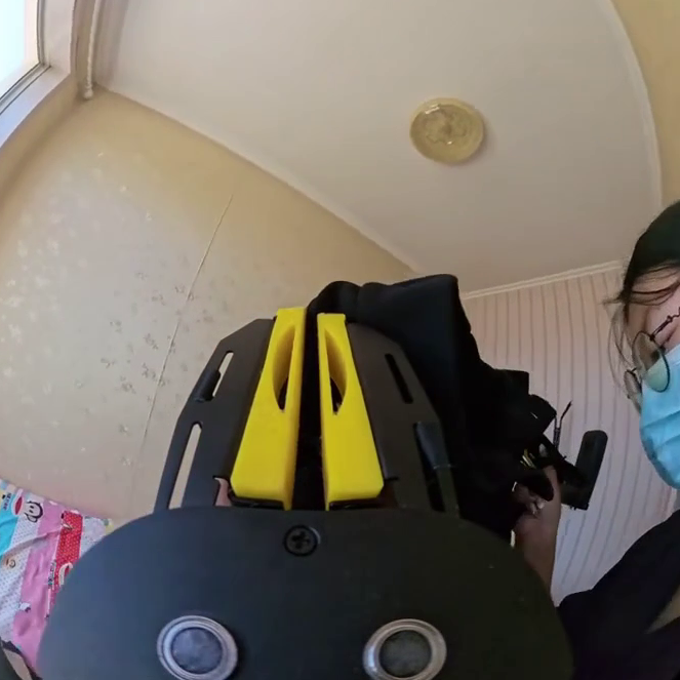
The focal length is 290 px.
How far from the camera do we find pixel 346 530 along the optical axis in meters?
0.052

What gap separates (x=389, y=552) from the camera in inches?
1.92

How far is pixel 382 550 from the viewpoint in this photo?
0.161 ft

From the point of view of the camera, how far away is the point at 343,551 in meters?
0.049

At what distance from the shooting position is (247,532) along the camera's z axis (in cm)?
4.9

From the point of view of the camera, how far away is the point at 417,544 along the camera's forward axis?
1.98 inches

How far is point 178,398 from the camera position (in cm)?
133.2
